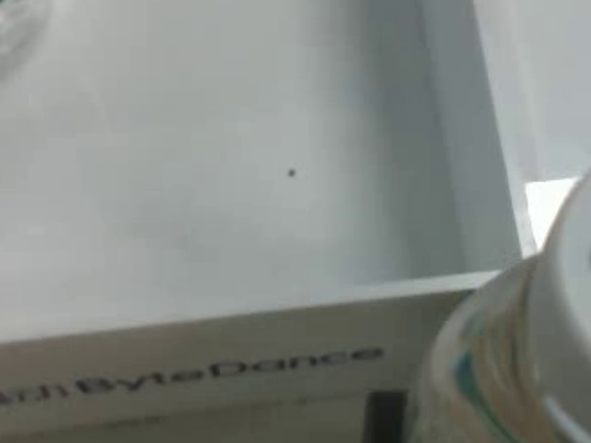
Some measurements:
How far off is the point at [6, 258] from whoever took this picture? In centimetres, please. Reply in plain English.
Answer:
31.8 cm.
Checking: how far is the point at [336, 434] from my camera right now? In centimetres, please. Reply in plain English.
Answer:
The depth is 29.6 cm.
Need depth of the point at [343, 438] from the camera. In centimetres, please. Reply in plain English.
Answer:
I'd estimate 29.6 cm.
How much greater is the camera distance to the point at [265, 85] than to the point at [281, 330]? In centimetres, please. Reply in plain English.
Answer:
9.4 cm, approximately.
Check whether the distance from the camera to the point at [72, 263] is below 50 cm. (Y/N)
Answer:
Y.
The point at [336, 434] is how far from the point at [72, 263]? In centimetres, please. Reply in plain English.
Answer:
About 9.0 cm.
